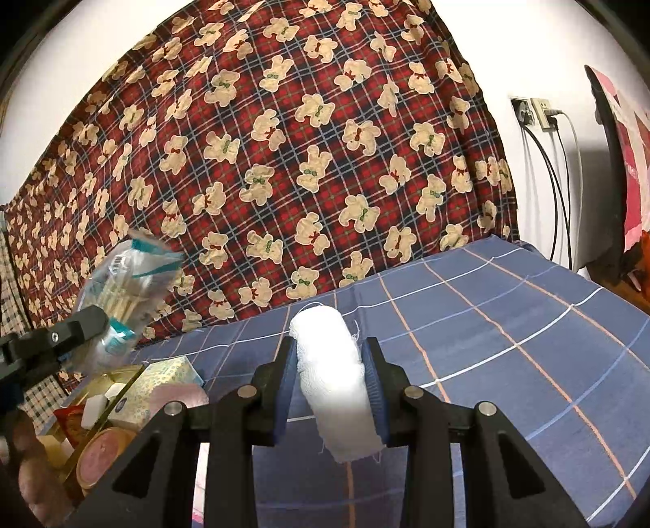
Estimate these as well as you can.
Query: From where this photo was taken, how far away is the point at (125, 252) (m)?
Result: ~0.099 meters
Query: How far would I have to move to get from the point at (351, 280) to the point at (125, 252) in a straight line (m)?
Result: ~0.414 meters
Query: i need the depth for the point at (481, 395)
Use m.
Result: ~0.158 meters
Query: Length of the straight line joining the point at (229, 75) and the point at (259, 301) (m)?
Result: ~0.457 meters
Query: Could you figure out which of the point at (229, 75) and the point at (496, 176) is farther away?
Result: The point at (496, 176)
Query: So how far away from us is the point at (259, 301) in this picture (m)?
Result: ~0.494 meters
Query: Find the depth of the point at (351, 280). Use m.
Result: ~0.484 meters
